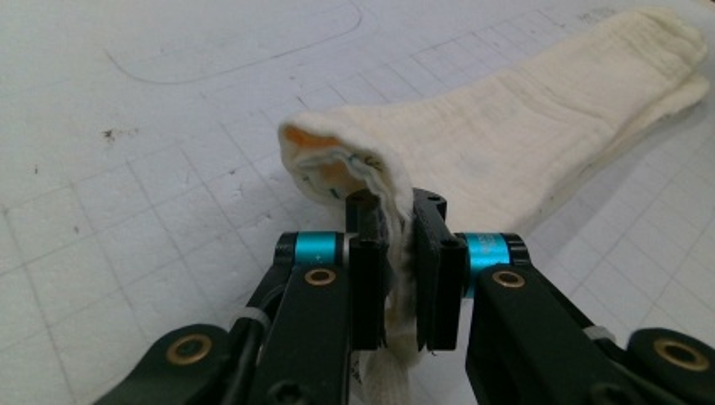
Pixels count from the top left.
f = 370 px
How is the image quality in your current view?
Somewhat soft and grainy

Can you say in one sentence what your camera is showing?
My black gripper is pinching the edge of a folded cream-coloured cloth above a white surface marked with grid lines.

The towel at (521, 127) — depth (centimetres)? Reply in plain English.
Around 17.3 cm.

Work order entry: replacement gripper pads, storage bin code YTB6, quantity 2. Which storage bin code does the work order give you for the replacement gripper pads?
YTB6

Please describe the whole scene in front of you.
A folded cream cloth stretches from the middle of the view toward the upper right, with a bit of orange showing inside its fold. The two black jaws of my gripper, with shiny blue parts on either side, are closed on its near edge. Beneath it is a whitish surface with a drawn grid, a curved line and a few dark marks.

